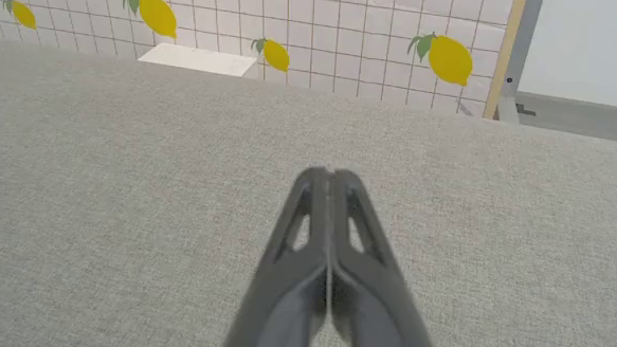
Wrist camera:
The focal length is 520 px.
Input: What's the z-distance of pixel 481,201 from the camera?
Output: 36.3 cm.
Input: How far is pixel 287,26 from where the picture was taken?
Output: 97.2 cm.
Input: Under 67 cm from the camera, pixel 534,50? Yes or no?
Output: No.
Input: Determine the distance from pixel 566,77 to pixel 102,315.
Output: 105.8 cm.
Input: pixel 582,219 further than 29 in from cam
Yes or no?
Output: No.
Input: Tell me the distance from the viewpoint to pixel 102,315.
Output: 26.7 cm.
